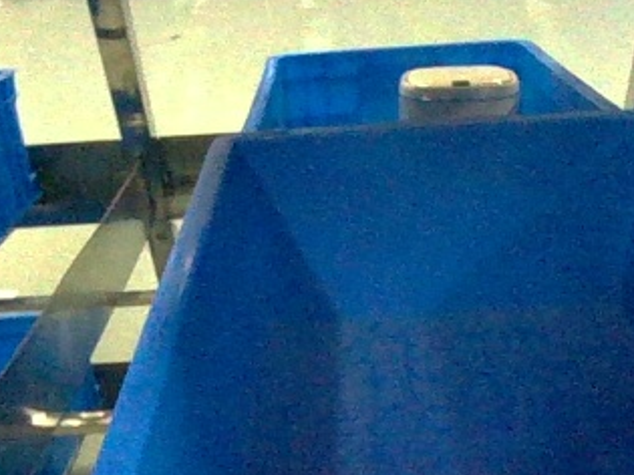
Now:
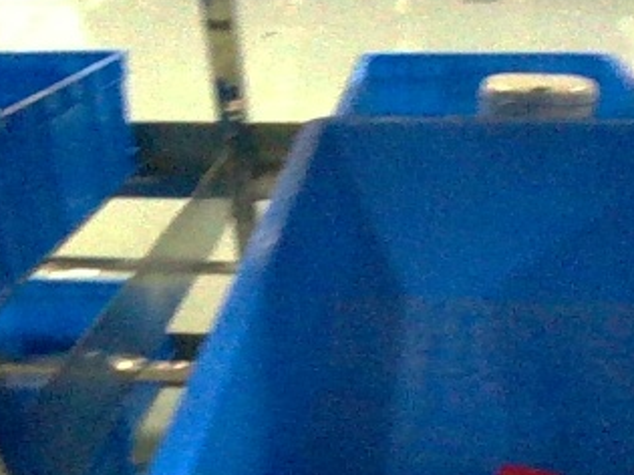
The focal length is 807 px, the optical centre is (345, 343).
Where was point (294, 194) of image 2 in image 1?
[205, 226]
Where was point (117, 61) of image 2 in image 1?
[5, 80]
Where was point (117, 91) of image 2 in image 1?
[8, 113]
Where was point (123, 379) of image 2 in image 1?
[38, 435]
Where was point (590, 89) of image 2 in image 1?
[510, 80]
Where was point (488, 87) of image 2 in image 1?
[405, 84]
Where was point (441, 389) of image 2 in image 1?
[386, 422]
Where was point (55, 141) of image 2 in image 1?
out of view
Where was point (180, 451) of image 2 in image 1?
out of view
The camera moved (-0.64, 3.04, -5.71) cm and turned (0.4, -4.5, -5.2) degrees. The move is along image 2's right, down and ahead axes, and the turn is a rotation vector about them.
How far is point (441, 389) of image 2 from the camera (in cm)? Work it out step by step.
Match in image 1: (386, 422)
Lens distortion: small
Corrected for the turn = (386, 422) rotated by (-0.4, 4.5, 5.2) degrees = (442, 435)
Disparity in y = 435 - 389 = 46 px
Pixels from centre = 435 - 343 = 92 px
Depth = (focal length · move down - pixels from centre · move ahead) / disparity = (807 · 3.04 - 92 · (-5.71)) / 46 = (2453.28 - (-525.32)) / 46 = 2978.6 / 46 = 64.8 cm
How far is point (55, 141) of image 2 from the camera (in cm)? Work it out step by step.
Match in image 1: out of view, so can't triangulate
Depth by eye ≈ 89.1 cm
